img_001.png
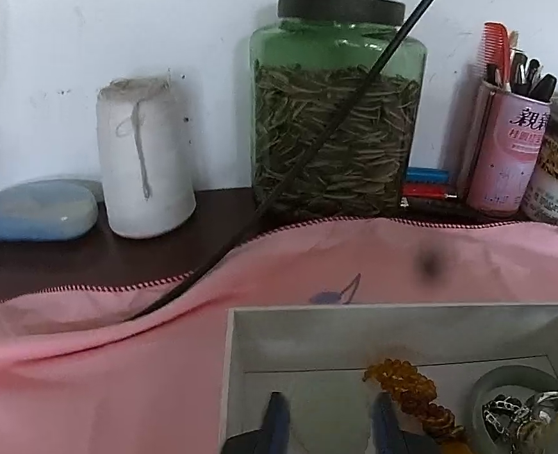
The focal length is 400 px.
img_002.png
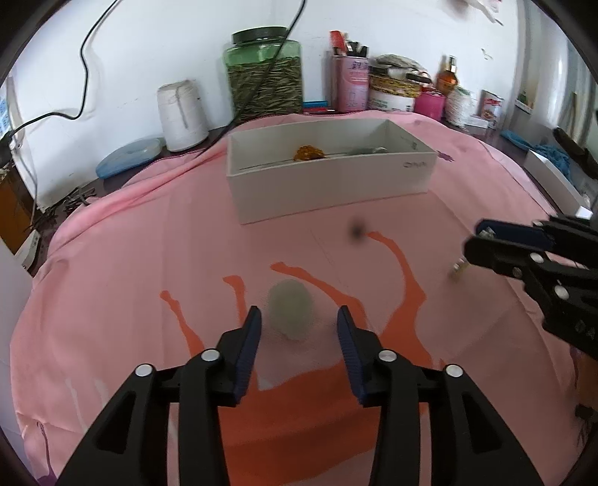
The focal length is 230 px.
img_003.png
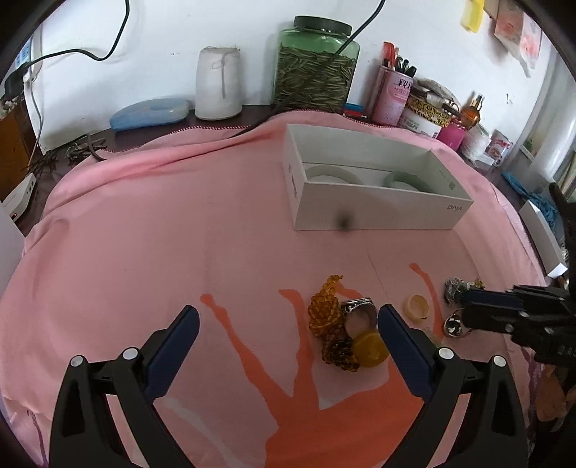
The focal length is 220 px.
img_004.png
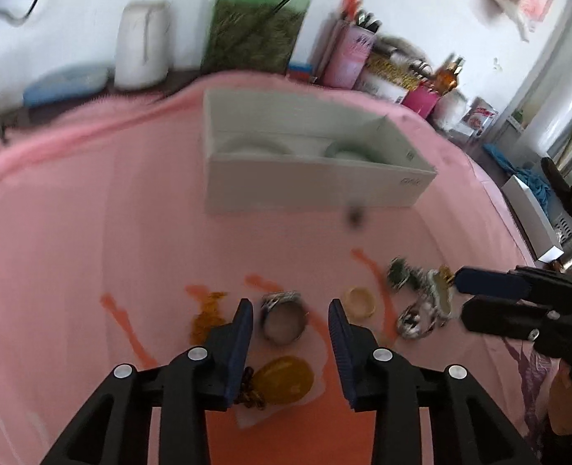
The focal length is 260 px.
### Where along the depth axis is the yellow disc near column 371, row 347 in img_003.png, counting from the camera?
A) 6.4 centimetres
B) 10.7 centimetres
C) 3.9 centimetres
B

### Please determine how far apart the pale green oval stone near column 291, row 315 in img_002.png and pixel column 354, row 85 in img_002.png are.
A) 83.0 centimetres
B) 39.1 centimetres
B

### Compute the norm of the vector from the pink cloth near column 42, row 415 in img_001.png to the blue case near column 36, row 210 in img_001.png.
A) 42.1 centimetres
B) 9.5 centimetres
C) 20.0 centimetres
C

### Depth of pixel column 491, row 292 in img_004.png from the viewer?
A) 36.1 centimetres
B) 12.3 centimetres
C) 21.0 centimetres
B

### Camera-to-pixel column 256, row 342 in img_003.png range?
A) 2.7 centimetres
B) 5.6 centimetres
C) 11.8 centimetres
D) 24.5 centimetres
C

